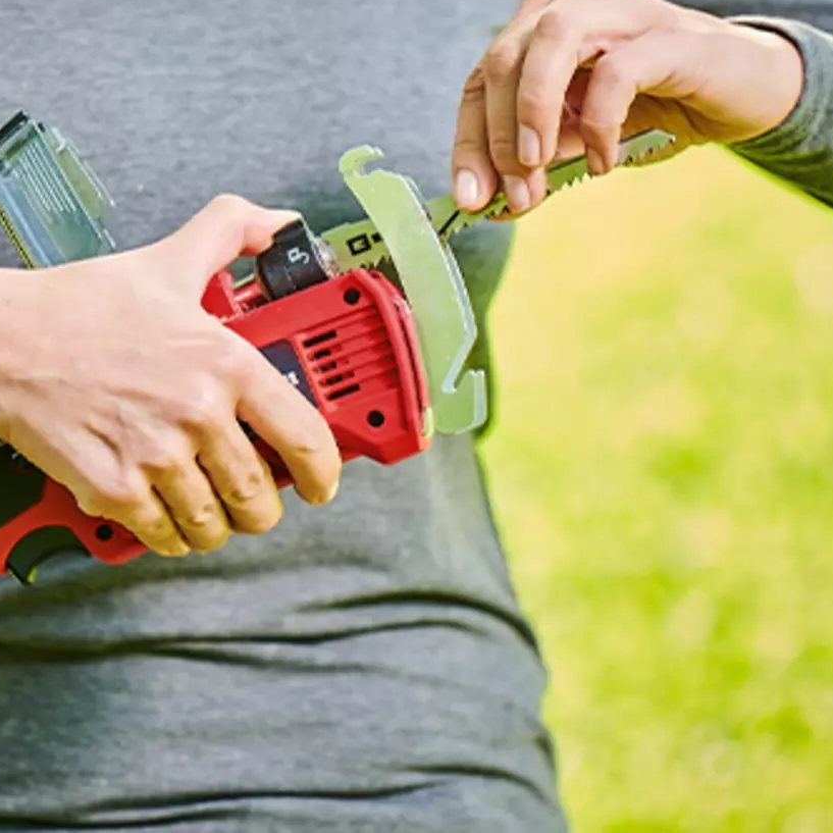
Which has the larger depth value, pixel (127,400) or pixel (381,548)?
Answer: pixel (381,548)
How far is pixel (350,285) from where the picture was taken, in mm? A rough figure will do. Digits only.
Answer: 951
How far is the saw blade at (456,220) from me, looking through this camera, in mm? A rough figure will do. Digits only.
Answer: 1009
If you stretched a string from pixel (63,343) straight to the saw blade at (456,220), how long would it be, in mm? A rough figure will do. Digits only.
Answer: 191
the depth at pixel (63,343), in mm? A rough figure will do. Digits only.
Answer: 896
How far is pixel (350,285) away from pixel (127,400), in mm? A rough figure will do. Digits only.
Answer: 106
